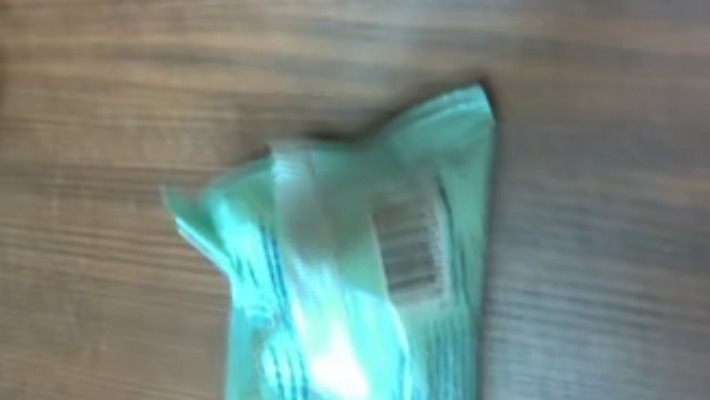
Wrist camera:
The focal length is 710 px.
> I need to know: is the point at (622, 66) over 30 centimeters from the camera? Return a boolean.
false
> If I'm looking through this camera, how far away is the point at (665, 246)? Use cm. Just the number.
17.8
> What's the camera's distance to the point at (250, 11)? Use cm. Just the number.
17.7
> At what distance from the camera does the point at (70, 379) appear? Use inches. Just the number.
9.2
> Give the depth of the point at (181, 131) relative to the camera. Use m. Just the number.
0.192
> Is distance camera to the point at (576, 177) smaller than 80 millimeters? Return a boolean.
false
